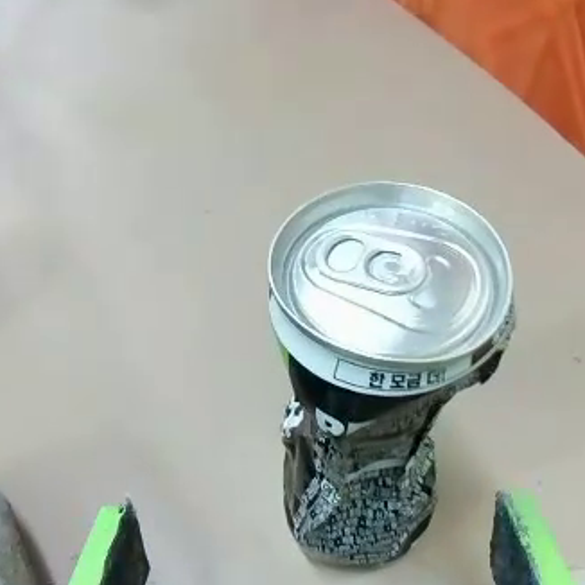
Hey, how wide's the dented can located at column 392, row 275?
4.5 cm
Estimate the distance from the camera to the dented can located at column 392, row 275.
14.0 cm
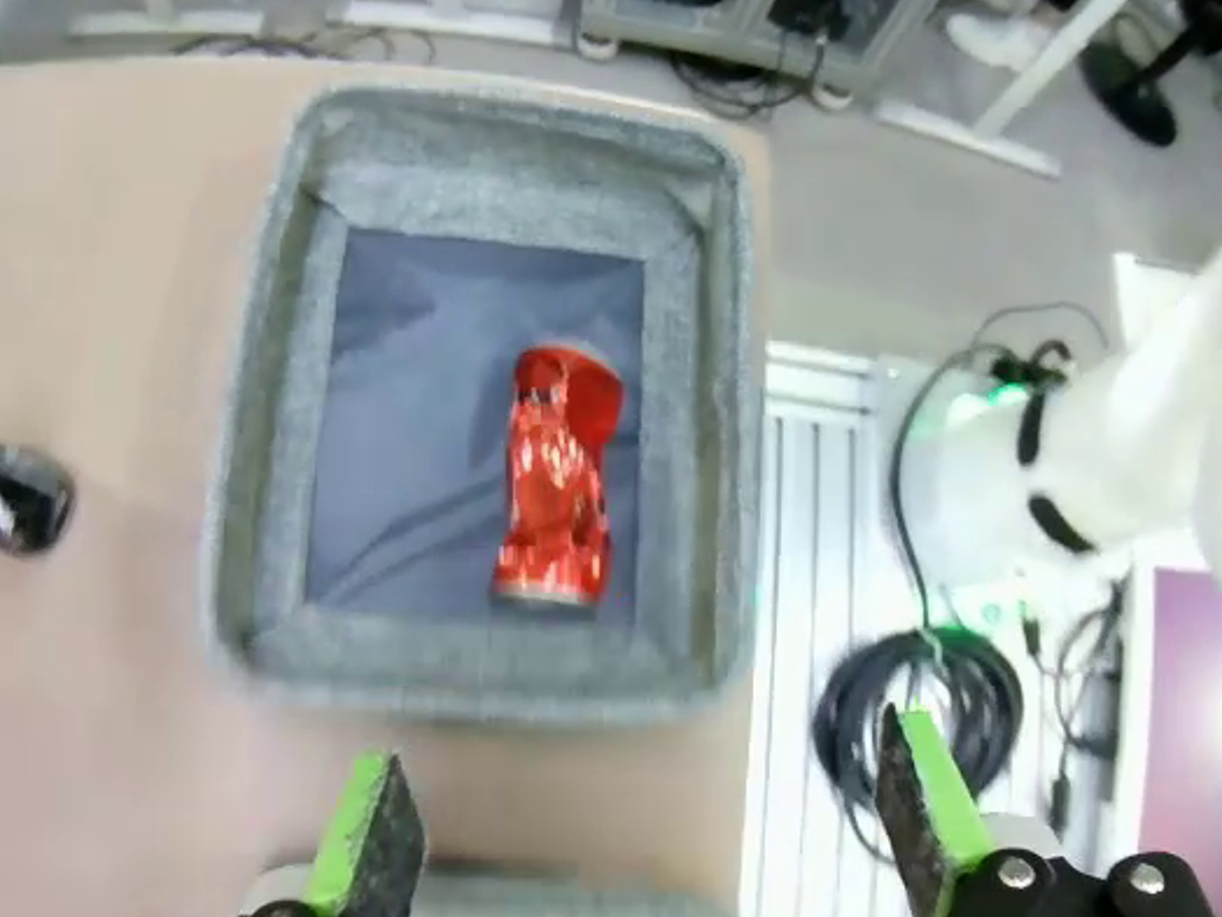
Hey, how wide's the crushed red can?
4.2 cm
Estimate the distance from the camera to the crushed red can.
38.5 cm
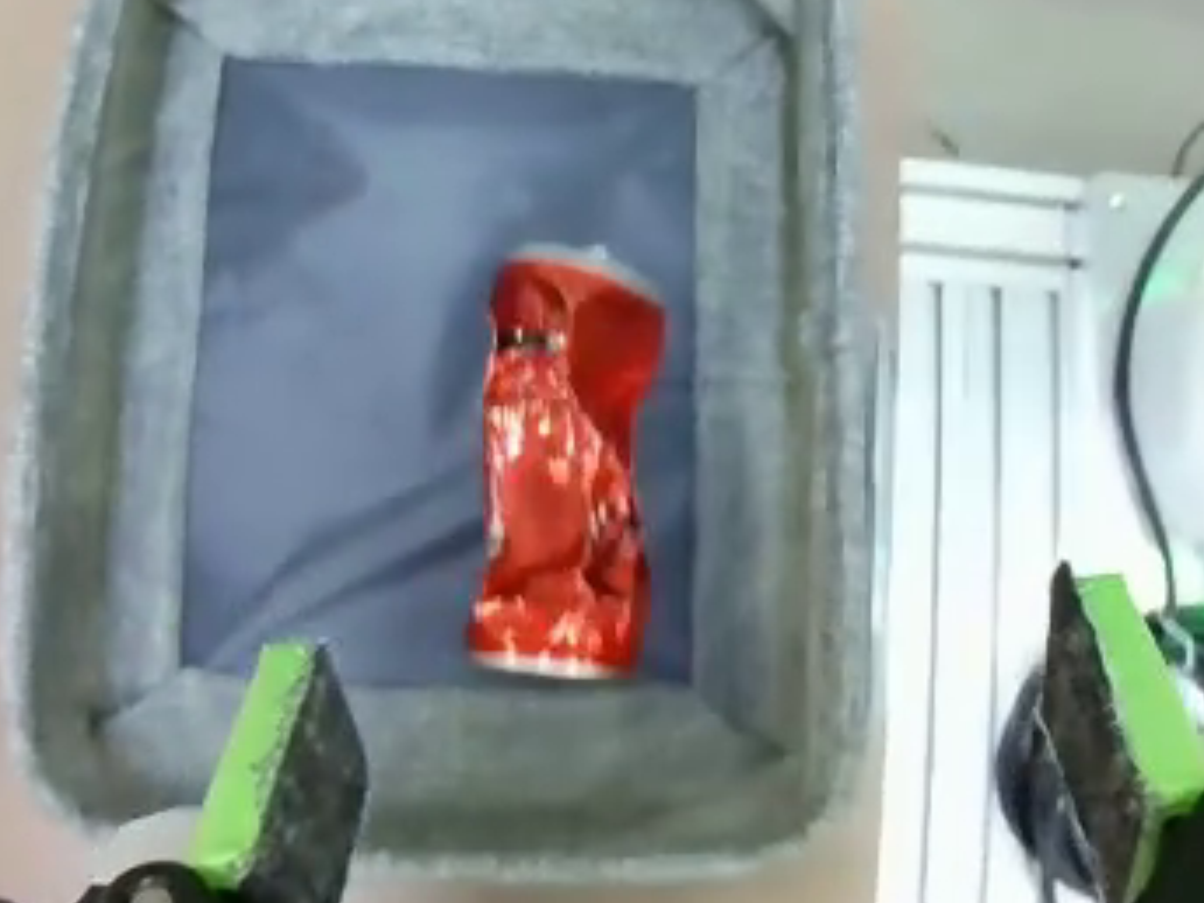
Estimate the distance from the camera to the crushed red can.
36.3 cm
